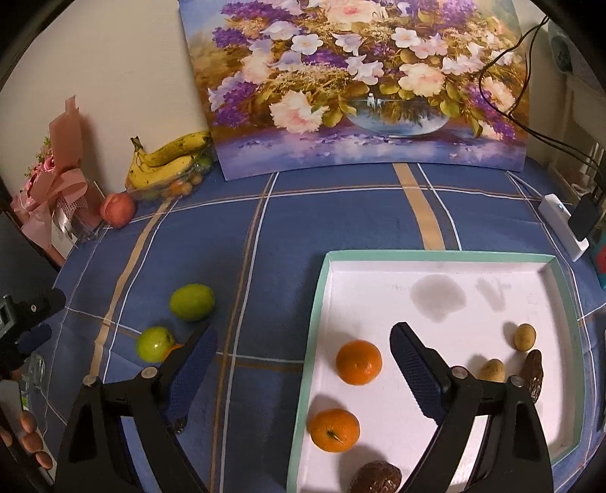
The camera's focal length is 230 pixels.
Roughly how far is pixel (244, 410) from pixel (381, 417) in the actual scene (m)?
0.115 m
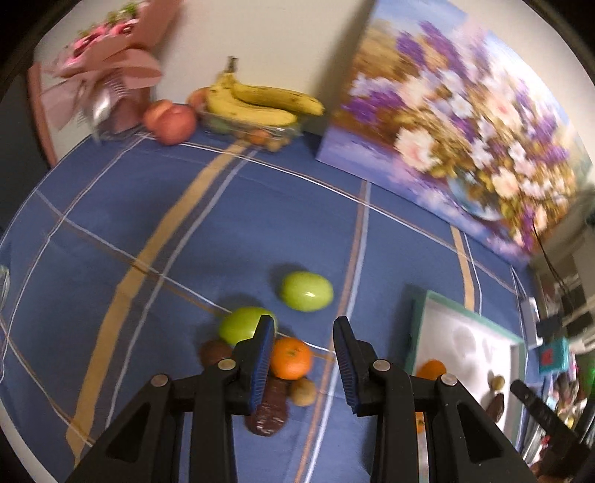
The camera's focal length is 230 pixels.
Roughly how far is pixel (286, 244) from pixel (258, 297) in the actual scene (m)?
0.074 m
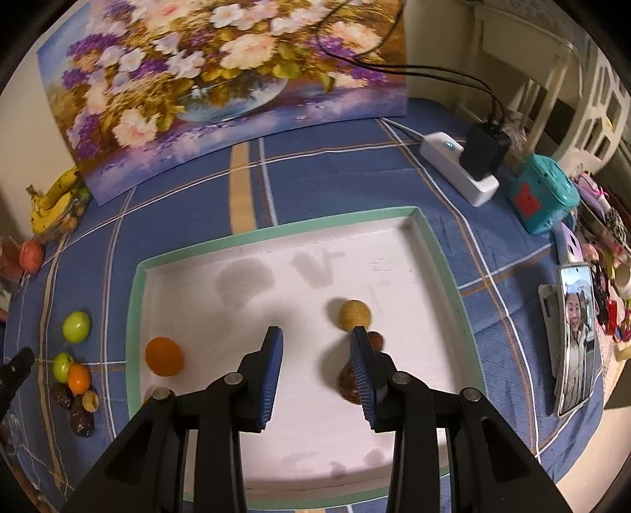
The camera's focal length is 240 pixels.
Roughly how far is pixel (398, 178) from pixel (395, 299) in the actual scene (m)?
0.155 m
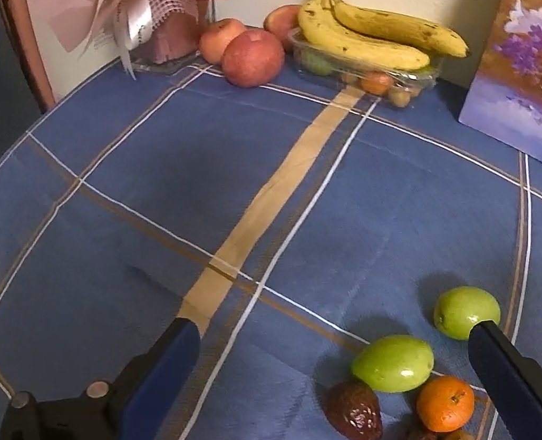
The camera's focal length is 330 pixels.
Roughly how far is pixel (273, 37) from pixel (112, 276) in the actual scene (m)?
0.317 m
